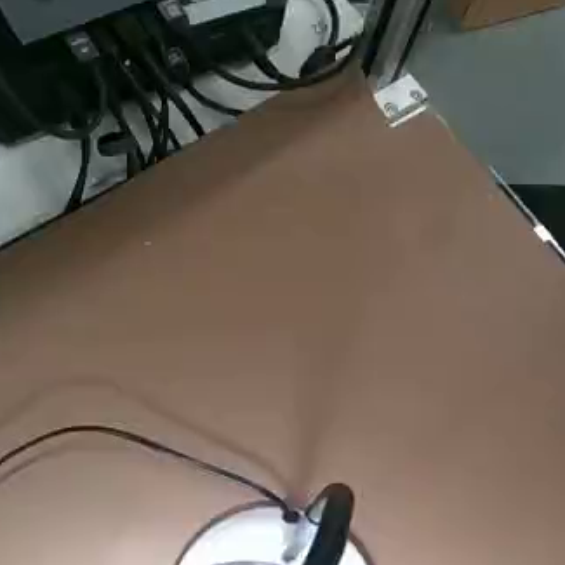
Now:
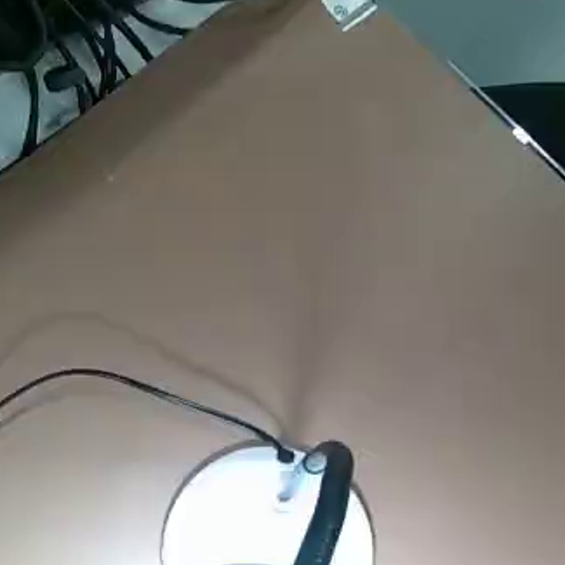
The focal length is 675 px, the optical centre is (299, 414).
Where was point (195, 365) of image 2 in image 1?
[206, 436]
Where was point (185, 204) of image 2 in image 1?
[216, 276]
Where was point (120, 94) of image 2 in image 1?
[165, 166]
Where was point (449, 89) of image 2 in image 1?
[486, 193]
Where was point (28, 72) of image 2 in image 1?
[81, 136]
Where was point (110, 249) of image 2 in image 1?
[138, 312]
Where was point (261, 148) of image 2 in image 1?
[297, 230]
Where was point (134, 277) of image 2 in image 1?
[158, 342]
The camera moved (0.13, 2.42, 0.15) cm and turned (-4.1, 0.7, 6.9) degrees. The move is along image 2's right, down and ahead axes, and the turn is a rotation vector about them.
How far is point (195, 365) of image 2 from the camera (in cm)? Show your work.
Match in image 1: (206, 436)
Lens distortion: small
With the camera's turn undone = (206, 436) rotated by (4.1, -0.7, -6.9) degrees = (198, 399)
Parallax in y = 399 - 365 = 34 px
Pixels from centre = 399 - 414 = -15 px
Depth = (focal length * move down - pixels from centre * move ahead) / parallax = (675 * 2.42 - (-15) * 0.15) / 34 = (1633.5 - (-2.25)) / 34 = 1635.75 / 34 = 48.1 cm
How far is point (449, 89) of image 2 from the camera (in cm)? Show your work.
Match in image 1: (486, 193)
Lens distortion: small
With the camera's turn undone = (486, 193) rotated by (4.1, -0.7, -6.9) degrees = (451, 118)
Parallax in y = 118 - 89 = 29 px
Pixels from centre = 118 - 414 = -296 px
Depth = (focal length * move down - pixels from centre * move ahead) / parallax = (675 * 2.42 - (-296) * 0.15) / 29 = (1633.5 - (-44.4)) / 29 = 1677.9 / 29 = 57.9 cm
